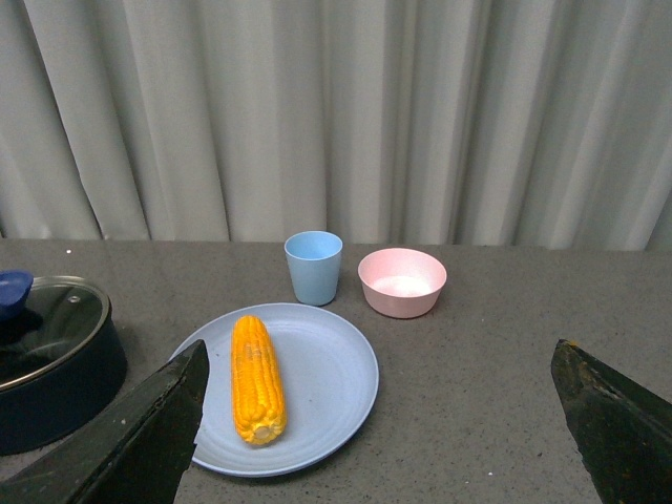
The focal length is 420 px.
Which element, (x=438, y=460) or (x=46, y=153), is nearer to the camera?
(x=438, y=460)

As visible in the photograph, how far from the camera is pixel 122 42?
1.934 feet

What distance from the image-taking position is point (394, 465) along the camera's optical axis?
372 millimetres

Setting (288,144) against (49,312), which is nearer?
(49,312)

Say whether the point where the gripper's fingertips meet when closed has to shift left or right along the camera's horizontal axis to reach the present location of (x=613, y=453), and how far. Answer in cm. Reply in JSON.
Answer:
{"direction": "right", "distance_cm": 4.5}

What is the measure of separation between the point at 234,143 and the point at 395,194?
0.913ft

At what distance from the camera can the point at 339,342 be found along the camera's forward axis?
19.35 inches

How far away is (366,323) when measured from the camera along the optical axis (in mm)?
544

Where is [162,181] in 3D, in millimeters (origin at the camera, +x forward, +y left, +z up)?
(672, 281, 123)

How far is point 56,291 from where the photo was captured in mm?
477

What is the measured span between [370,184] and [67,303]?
0.453 m

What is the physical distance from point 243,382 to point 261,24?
1.502 ft

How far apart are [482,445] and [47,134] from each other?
73.7 cm

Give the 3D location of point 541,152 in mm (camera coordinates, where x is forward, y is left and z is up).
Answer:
(682, -336, 171)

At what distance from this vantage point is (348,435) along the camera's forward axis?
370 mm

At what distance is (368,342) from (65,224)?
604 mm

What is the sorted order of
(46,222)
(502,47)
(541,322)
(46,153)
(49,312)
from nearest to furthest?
1. (49,312)
2. (541,322)
3. (502,47)
4. (46,153)
5. (46,222)

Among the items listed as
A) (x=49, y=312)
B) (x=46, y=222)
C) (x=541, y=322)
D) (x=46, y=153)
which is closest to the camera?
(x=49, y=312)

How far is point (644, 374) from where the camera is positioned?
1.525 ft

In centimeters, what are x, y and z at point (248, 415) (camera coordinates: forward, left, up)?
(36.7, 7.8, -13.9)

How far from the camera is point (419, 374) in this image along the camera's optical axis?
46.7 centimetres

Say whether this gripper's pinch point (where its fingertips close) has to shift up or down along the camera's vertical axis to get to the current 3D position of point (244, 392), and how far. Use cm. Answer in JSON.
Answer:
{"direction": "down", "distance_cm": 10.3}

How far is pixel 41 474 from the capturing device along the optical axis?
61mm

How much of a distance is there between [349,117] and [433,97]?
0.130 metres

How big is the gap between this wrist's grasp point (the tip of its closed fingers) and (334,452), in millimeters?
325

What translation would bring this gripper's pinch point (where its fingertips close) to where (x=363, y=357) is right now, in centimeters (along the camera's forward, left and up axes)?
(35.9, -2.2, -8.8)

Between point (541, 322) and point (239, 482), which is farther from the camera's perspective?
point (541, 322)
